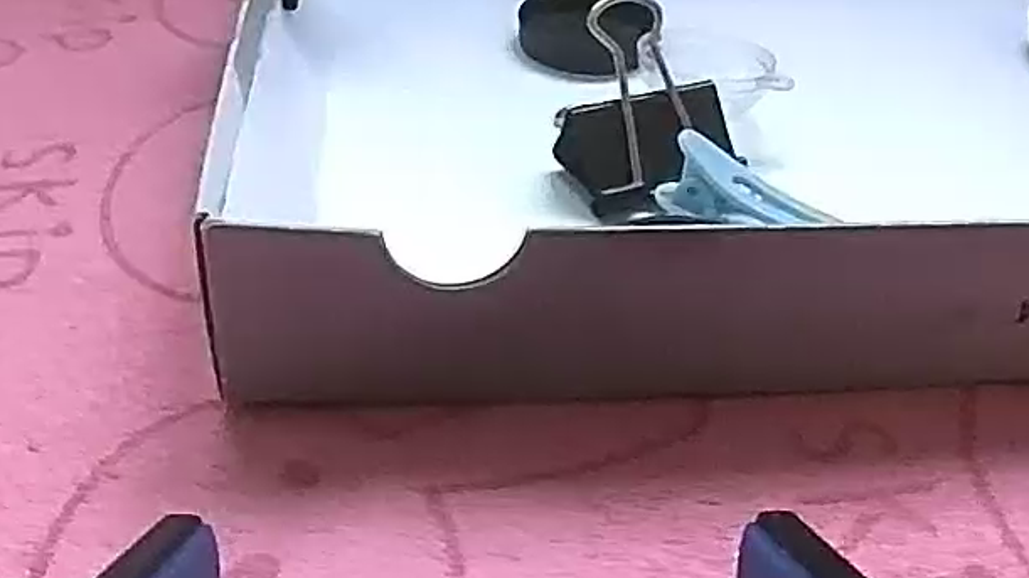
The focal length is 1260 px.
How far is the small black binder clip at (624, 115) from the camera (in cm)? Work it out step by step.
Actual span ~ 2.9 cm
Opposite edges: (557, 163), (673, 81)
Apparent span = sqrt((673 - 557)**2 + (163 - 81)**2) = 142 px
Depth = focal length * actual span / apparent span = 1260 * 2.9 / 142 = 25.7 cm
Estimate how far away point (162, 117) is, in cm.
28.1
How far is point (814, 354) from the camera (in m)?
0.20
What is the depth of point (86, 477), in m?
0.19
